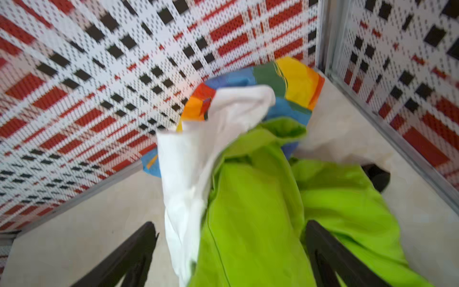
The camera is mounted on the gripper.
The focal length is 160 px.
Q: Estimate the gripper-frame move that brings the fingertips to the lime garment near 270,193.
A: Right: 1.7 in, down: 1.5 in, forward: 2.7 in.
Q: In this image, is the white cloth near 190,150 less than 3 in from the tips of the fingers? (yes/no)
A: No.
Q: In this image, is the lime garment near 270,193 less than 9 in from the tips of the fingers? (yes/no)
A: Yes.
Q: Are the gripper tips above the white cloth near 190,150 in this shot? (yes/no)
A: No.
